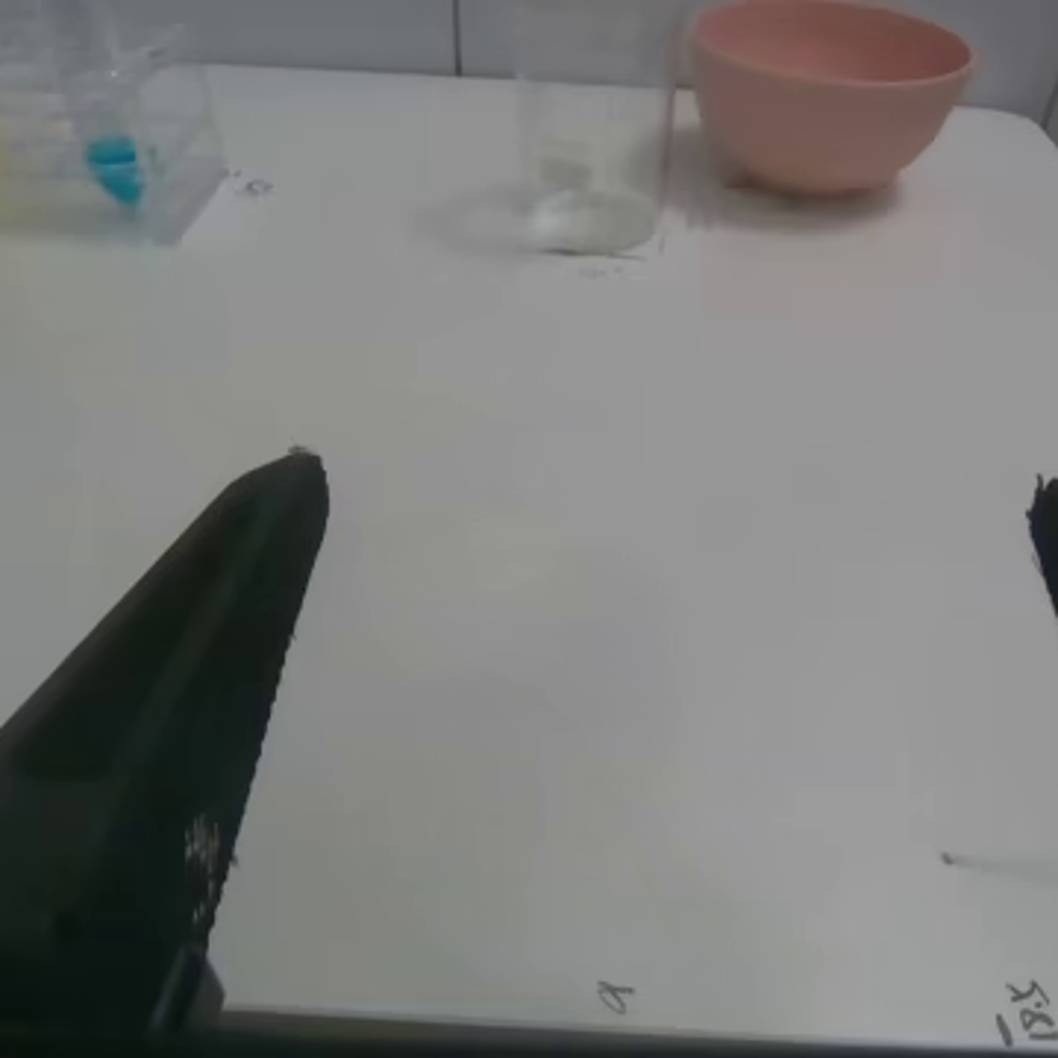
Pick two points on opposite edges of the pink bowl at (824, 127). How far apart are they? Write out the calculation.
Actual size ≈ 12.7 cm
Edges: (697, 96), (959, 96)
Apparent size = 959 − 697 = 262 px
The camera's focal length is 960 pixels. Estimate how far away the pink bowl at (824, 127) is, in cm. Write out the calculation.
Distance from the camera = focal length × actual size / apparent size = 960 × 12.7 / 262 = 46.5 cm
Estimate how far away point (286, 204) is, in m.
0.49
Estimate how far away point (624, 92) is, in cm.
42.0
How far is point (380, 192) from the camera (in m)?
0.50
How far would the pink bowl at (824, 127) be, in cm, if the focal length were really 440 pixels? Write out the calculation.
Distance from the camera = focal length × actual size / apparent size = 440 × 12.7 / 262 = 21.3 cm
